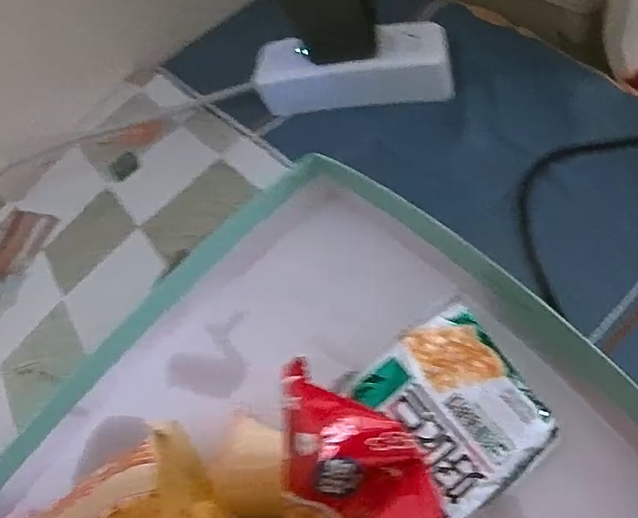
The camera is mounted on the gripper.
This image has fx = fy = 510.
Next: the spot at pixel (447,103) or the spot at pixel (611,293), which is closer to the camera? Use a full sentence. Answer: Between the spot at pixel (447,103) and the spot at pixel (611,293), the one that comes first in depth is the spot at pixel (611,293).
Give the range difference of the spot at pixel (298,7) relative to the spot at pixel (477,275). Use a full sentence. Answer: The additional distance from the camera to the spot at pixel (298,7), beyond the spot at pixel (477,275), is 0.056 m.
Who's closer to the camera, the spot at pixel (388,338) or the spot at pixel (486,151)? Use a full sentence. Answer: Weighing the spot at pixel (388,338) against the spot at pixel (486,151) for camera distance, the nearer is the spot at pixel (388,338).
